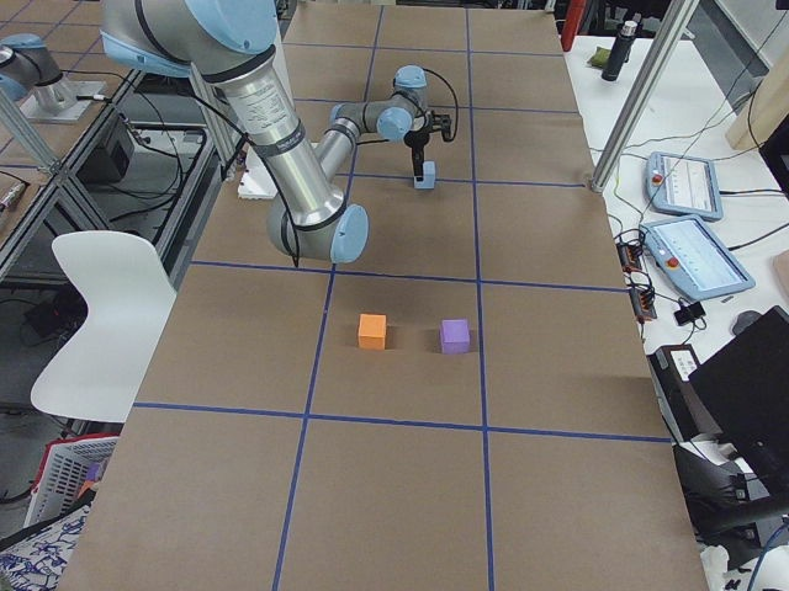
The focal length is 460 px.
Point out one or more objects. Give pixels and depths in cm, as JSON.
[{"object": "black laptop", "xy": [745, 387], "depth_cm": 86.6}, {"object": "red fire extinguisher", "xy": [573, 19], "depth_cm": 199.3}, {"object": "white plastic basket", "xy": [61, 474], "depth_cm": 161.0}, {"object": "black water bottle", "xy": [620, 53], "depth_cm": 190.8}, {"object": "small electronics board", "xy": [640, 287], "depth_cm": 130.0}, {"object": "aluminium frame post", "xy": [676, 22], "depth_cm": 102.1}]
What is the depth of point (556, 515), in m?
0.904
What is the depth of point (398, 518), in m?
0.900
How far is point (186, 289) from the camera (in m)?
1.212
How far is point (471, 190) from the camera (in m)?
1.443
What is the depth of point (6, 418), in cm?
174.8
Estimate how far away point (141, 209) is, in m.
2.359
